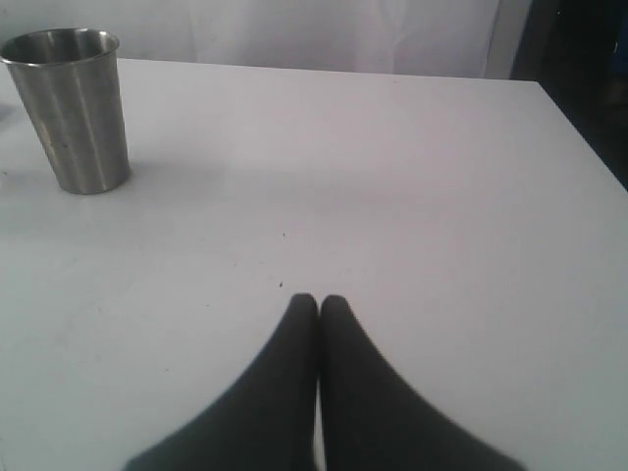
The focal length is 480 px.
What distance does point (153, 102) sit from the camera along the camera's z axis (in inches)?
23.60

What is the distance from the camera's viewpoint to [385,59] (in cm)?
75.1

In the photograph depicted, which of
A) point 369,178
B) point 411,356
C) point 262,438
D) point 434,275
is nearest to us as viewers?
point 262,438

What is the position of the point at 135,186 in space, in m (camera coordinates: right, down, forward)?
(-0.162, -0.025, 0.444)

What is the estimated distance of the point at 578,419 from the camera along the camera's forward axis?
268 millimetres

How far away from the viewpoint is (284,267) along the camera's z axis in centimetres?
36.3

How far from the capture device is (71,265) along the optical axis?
0.356m

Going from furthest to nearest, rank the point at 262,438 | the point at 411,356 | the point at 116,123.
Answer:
the point at 116,123 > the point at 411,356 > the point at 262,438

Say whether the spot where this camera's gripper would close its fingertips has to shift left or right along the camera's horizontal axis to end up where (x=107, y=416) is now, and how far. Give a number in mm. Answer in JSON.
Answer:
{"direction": "left", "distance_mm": 111}

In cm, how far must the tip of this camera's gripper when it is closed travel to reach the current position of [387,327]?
20.8

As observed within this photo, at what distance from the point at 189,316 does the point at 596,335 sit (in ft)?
0.871

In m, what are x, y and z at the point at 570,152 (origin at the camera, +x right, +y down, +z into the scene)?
(0.278, -0.067, 0.528)

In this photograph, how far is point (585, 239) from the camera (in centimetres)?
40.2

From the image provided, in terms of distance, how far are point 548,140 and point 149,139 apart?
0.442 metres

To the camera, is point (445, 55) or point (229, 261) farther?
point (445, 55)

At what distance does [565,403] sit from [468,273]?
0.111m

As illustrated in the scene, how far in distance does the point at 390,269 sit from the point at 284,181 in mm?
149

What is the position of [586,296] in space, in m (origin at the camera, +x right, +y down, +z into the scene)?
(0.194, 0.059, 0.347)

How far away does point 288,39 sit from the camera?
738 millimetres

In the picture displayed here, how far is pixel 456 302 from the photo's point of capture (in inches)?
13.29

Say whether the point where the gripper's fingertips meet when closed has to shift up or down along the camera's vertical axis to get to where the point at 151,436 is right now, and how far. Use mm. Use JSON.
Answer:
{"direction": "down", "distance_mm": 81}

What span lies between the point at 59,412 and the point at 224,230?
0.576ft

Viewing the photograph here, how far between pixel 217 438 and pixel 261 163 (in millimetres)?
435

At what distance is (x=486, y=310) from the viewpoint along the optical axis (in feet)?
1.090

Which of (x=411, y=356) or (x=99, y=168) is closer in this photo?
(x=411, y=356)

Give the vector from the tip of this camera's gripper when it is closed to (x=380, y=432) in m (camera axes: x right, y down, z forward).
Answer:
(0.007, -0.005, -0.056)
